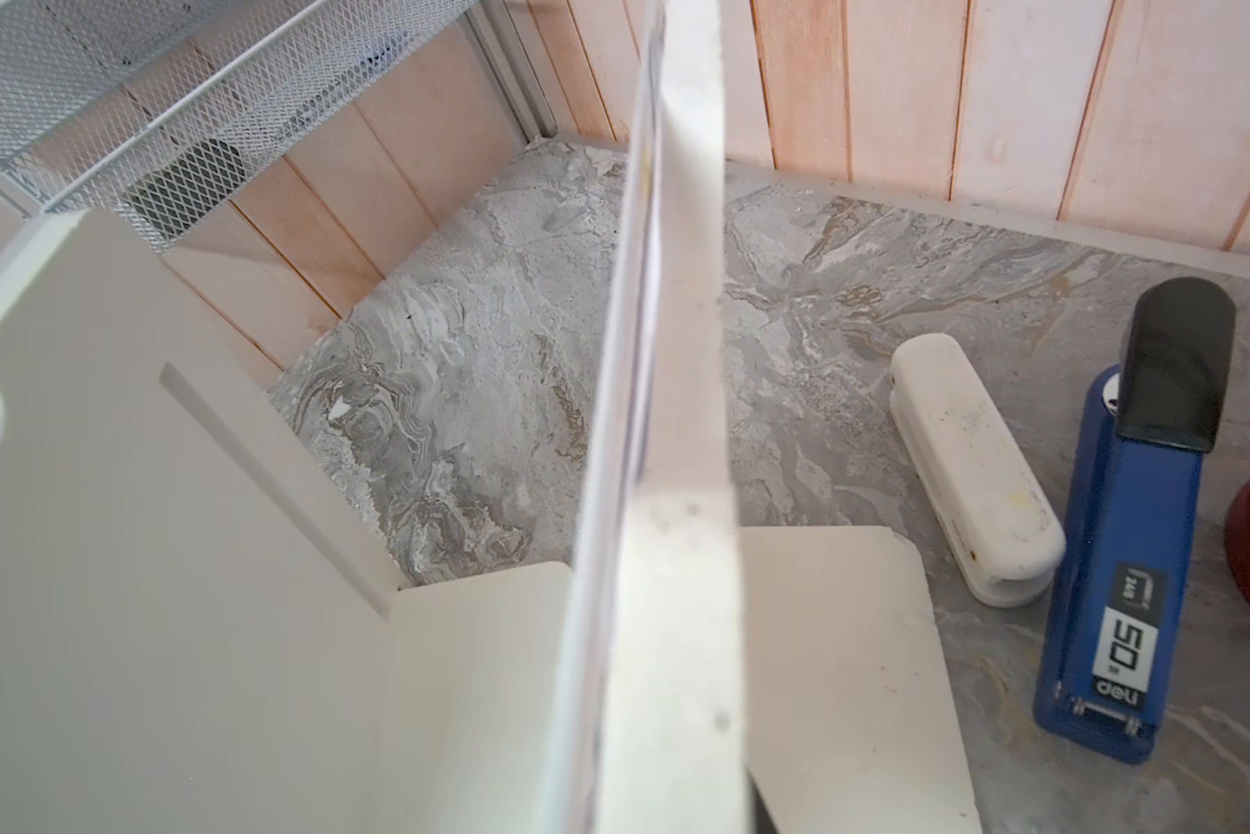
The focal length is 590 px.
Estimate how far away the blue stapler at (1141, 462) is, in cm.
19.0
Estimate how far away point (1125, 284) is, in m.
0.285
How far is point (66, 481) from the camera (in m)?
0.135
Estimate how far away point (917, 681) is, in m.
0.224
